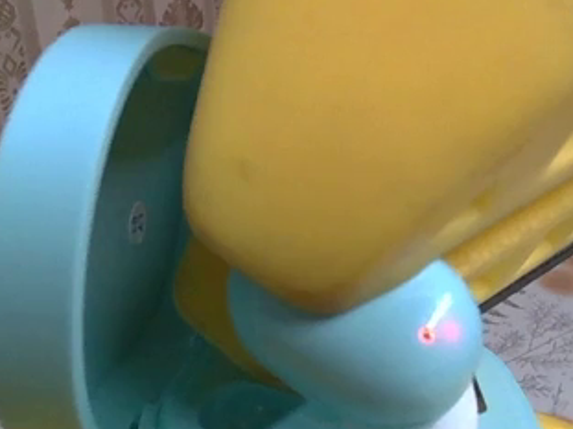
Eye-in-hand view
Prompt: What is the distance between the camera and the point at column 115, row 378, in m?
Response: ~0.068 metres

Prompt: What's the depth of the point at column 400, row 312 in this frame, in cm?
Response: ~5.0 centimetres

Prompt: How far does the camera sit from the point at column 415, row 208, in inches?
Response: ~1.8 inches

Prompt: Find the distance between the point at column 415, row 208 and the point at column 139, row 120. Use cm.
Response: ~3.2 centimetres

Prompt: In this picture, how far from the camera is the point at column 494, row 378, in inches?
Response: ~3.1 inches

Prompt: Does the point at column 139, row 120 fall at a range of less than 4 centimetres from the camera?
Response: Nope

